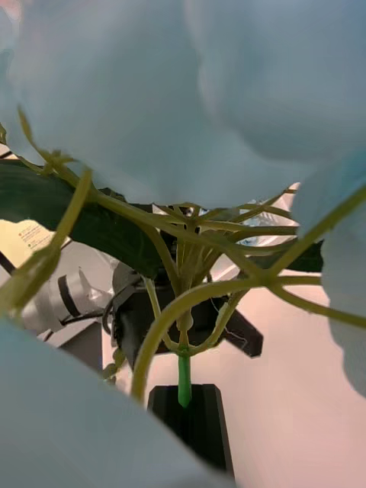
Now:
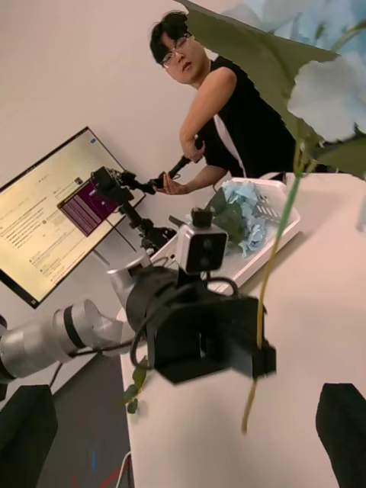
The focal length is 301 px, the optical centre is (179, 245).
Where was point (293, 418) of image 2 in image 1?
[264, 405]
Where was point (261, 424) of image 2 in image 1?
[233, 408]
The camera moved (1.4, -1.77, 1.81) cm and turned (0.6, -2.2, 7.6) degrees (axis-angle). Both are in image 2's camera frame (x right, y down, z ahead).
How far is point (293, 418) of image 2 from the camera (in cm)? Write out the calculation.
Same point in image 1: (264, 405)
Lens distortion: too large to triangulate
Depth ≈ 38.1 cm
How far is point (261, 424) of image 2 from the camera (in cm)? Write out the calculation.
Same point in image 1: (233, 408)
Lens distortion: small
Without the rotation = (233, 408) rotated by (-0.6, 2.2, -7.6) degrees = (267, 404)
Disparity in y = 404 − 424 = -20 px
Pixels from centre = 404 − 245 = 159 px
Depth = (focal length × move down − pixels from centre × move ahead) / disparity = (301 × (-1.77) − 159 × 1.81) / (-20) = (-532.77 − 287.79) / (-20) = -820.56 / (-20) = 41.0 cm
